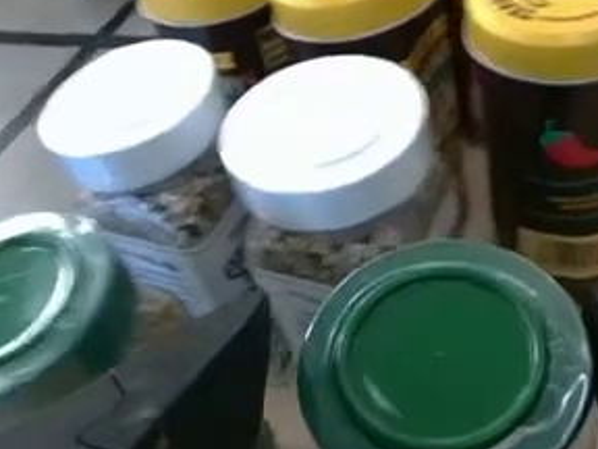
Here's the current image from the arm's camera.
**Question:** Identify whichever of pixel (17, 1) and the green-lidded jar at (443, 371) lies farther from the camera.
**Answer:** Pixel (17, 1).

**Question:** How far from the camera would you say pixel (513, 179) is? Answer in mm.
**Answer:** 184 millimetres.

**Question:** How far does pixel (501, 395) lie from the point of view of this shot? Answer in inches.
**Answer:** 3.5 inches.

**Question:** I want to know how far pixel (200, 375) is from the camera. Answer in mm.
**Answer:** 75 millimetres.

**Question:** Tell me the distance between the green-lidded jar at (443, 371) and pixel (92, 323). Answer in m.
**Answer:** 0.067 metres.

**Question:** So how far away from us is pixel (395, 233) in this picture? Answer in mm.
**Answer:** 146 millimetres.

